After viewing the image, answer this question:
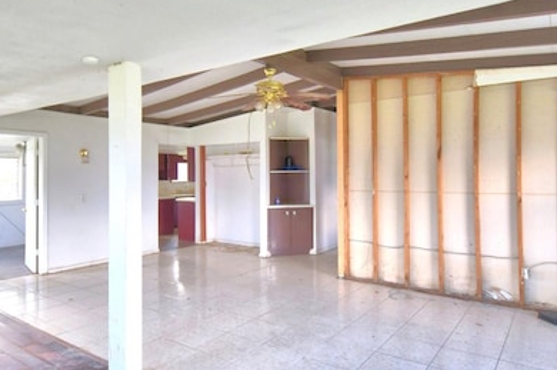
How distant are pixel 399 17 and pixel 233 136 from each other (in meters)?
6.19

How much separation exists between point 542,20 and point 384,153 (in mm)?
2381

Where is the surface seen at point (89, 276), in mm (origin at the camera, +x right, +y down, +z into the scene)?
(-2819, 1347, 5789)

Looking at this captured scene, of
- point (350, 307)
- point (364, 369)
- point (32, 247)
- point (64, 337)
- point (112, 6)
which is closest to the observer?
point (112, 6)

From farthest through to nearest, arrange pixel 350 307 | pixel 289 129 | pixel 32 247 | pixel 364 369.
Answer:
1. pixel 289 129
2. pixel 32 247
3. pixel 350 307
4. pixel 364 369

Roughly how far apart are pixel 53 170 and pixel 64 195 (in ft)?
1.37

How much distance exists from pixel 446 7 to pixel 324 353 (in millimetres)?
2696

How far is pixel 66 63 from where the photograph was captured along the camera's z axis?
2.70 m

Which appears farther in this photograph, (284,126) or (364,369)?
(284,126)

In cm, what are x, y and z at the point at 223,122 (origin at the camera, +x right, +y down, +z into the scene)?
(-116, -132, 807)

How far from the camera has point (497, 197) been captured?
15.0ft

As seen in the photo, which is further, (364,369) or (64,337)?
(64,337)

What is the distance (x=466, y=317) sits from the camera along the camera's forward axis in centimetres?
414

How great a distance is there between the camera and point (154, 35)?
7.06ft

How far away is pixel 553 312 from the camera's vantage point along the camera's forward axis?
4217 millimetres

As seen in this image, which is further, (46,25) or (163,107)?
(163,107)

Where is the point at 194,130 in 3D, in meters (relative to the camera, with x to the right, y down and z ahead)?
(-1.85, -1.21, 8.50)

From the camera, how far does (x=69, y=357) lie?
320 centimetres

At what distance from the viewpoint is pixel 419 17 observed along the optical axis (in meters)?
1.92

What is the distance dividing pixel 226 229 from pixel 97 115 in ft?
11.8

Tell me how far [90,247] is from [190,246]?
2.24m

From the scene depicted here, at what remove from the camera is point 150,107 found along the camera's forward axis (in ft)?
22.2

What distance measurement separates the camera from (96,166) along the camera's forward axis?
649 cm
